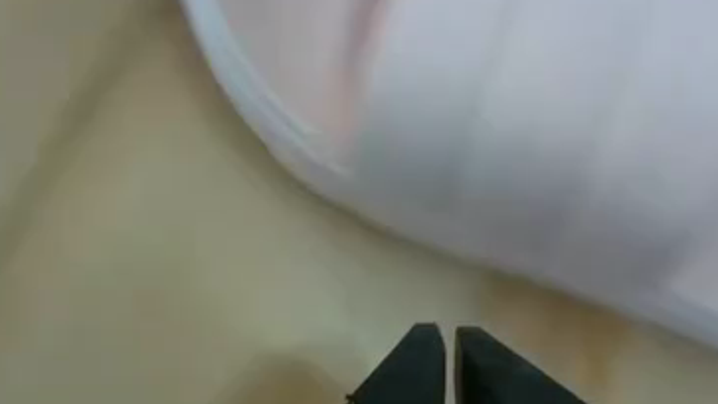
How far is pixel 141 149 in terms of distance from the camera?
150 mm

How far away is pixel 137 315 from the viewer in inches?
5.53

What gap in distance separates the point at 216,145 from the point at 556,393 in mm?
104

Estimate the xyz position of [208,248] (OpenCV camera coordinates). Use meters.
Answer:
(-0.034, 0.011, 0.148)

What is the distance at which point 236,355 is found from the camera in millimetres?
143

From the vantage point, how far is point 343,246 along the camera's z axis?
156 mm

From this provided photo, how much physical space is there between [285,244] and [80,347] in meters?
0.049

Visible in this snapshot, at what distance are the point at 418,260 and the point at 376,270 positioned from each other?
0.037 feet

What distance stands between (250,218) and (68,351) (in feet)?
0.157

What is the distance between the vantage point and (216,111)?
15.6 centimetres

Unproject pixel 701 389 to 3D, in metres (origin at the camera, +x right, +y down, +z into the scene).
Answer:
(0.095, 0.052, 0.170)

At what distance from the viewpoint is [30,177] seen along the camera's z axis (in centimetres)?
14.3

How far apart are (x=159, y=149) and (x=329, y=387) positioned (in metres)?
0.067

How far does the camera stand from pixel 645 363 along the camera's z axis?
168 mm

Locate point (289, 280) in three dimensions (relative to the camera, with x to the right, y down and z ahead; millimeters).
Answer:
(-16, 18, 150)

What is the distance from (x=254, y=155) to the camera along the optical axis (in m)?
0.156

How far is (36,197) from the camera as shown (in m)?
0.142

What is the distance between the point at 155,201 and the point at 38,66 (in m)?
0.040
